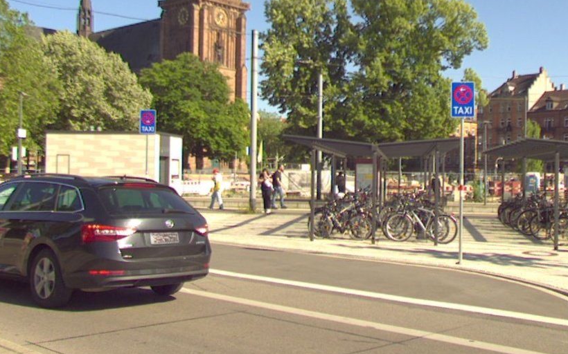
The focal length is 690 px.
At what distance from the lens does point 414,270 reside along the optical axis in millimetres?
11475

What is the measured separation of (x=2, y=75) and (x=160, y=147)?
47732 mm

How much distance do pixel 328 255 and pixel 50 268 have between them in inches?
272

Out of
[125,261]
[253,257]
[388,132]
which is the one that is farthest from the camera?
[388,132]

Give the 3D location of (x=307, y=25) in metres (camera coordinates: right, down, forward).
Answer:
(2.31, -13.72, 63.87)

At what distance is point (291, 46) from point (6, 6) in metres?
27.5

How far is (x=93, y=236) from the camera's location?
7147 mm

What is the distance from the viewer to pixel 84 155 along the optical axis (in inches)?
897

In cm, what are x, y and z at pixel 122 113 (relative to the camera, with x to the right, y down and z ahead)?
(-1718, -674, 7543)

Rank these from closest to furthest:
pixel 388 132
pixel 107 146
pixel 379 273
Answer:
pixel 379 273, pixel 107 146, pixel 388 132

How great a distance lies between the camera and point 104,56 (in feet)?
252

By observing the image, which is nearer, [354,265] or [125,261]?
[125,261]

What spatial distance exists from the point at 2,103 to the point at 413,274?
71.4 meters

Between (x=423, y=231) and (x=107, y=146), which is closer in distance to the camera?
(x=423, y=231)

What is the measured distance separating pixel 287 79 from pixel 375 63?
7.69 metres

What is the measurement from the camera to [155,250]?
744 centimetres

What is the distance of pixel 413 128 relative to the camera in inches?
2252

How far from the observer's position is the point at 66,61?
73.1 metres

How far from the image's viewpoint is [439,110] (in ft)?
190

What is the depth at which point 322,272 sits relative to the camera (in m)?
11.5

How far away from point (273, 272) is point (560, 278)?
4572 millimetres

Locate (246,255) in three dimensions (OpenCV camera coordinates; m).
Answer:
(-0.73, 1.53, 13.95)

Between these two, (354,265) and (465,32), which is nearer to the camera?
(354,265)
